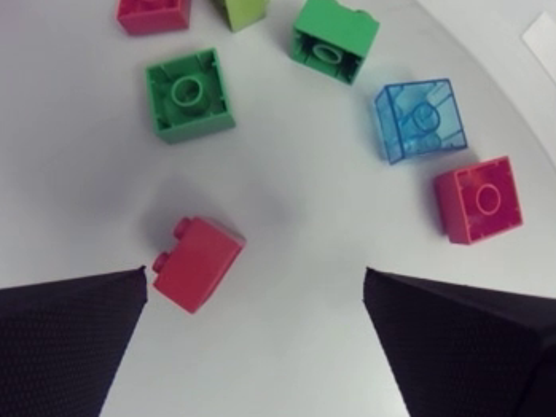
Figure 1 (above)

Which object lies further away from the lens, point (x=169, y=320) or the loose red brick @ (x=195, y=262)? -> point (x=169, y=320)
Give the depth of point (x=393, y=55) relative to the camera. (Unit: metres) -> approx. 0.160 meters
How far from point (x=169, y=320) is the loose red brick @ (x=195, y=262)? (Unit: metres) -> approx. 0.048 meters
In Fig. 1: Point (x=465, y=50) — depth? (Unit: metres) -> approx. 0.161 meters
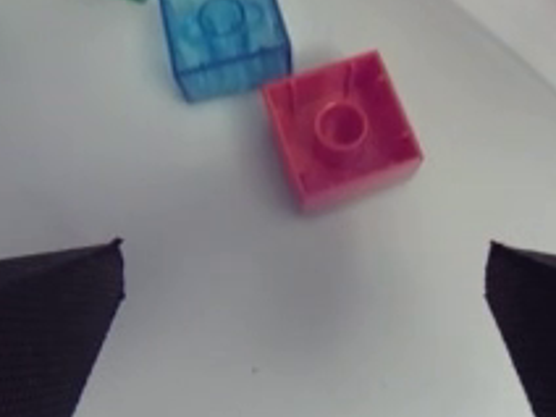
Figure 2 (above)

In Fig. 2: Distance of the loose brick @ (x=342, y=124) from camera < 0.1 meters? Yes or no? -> no
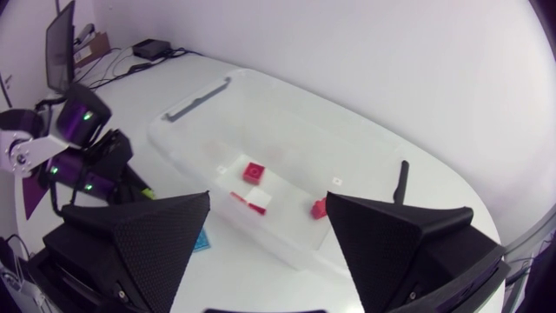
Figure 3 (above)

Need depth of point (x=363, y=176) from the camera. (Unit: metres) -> approx. 0.265 meters
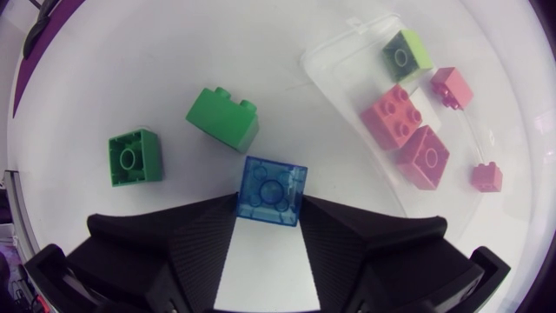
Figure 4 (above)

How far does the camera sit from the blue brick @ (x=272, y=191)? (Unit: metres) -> approx. 0.114 meters
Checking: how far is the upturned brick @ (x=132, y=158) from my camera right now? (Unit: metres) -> approx. 0.105 meters
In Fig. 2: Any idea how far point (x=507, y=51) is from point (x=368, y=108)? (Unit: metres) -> approx. 0.057 meters
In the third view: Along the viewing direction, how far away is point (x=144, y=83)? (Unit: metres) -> approx. 0.589 meters
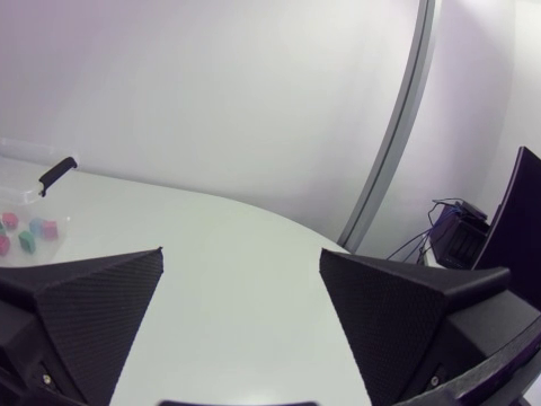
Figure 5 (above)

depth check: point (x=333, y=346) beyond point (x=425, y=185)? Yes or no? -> no
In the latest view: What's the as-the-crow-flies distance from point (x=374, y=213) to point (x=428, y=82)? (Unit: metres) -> approx. 0.648 meters
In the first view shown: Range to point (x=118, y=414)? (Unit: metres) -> approx. 0.153 meters
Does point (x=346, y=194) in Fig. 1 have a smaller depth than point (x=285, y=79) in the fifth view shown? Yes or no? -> yes
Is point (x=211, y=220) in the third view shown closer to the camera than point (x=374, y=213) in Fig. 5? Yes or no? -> yes
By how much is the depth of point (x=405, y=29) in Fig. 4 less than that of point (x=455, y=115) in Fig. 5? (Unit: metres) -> 0.818 meters
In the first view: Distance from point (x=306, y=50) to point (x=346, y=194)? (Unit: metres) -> approx. 0.069 meters
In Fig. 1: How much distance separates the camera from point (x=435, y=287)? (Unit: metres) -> approx. 0.076 meters
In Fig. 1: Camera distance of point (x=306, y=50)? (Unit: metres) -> approx. 0.155 meters
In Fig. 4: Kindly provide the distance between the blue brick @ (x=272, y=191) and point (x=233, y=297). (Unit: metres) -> approx. 0.085 meters
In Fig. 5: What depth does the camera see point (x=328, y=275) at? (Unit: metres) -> approx. 0.099 meters
